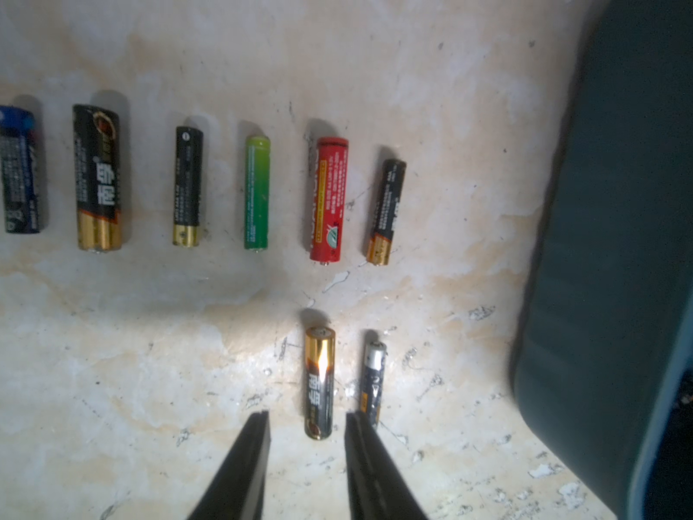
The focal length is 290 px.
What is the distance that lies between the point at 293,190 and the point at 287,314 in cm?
5.4

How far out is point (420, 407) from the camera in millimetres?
163

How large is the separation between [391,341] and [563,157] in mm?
120

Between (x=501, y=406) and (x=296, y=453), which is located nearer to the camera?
(x=296, y=453)

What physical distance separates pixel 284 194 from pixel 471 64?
100 mm

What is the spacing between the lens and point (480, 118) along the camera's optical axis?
14.3 centimetres

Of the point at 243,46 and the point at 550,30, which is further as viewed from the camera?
the point at 550,30

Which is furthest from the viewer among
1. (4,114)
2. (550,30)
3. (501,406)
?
(501,406)

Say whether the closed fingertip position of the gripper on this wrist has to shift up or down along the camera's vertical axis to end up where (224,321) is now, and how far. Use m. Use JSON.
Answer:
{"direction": "up", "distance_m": 0.024}

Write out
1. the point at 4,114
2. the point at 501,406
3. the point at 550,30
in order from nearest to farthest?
the point at 4,114 < the point at 550,30 < the point at 501,406

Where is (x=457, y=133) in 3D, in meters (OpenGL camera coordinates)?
(0.050, 0.055, -0.141)

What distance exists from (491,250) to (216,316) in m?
0.138

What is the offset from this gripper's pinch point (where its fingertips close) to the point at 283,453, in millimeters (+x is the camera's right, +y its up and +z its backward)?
(-23, -42, -52)

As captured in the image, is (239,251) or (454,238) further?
(454,238)

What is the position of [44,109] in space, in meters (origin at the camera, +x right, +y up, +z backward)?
(-0.114, 0.053, -0.098)

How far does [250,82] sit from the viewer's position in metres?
0.115

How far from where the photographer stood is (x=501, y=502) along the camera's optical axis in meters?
0.189

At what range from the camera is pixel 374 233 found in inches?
5.21

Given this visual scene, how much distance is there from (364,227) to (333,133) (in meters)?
0.041

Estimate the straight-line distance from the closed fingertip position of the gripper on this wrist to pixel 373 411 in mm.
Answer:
59

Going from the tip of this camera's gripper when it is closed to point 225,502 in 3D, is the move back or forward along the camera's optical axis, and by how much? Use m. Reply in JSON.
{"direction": "back", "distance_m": 0.035}

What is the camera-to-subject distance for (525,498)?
0.635 feet

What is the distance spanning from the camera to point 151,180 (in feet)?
0.364

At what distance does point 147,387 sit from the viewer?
0.407 ft

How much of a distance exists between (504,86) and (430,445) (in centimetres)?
17.6

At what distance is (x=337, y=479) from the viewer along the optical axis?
0.516 ft

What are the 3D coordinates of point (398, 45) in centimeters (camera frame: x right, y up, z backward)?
(2.1, 8.6, -12.8)
